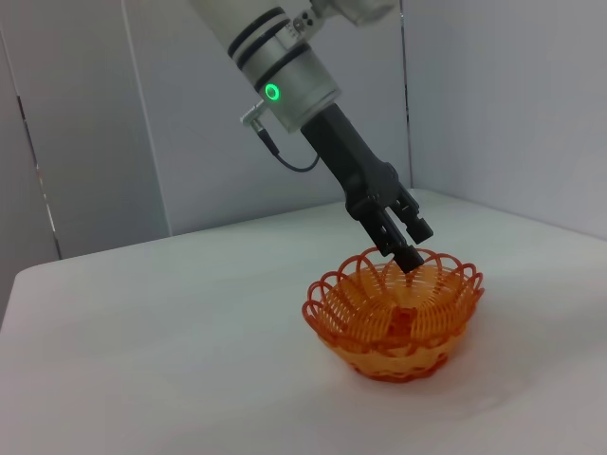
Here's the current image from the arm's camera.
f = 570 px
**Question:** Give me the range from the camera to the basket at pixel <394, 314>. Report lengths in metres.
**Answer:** 0.425

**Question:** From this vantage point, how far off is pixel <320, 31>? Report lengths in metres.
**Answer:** 0.829

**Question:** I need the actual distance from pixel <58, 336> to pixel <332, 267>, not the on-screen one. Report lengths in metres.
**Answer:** 0.273

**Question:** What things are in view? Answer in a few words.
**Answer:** Robot arm with gripper, orange basket, white table, grey panels

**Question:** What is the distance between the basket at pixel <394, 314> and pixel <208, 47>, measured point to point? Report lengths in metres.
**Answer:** 0.514

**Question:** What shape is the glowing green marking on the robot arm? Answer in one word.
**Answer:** Ring

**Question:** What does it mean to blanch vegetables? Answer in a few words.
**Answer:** Boil briefly, then cool in ice water

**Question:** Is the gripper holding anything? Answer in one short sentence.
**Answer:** No, the gripper doesn't appear to be holding anything.

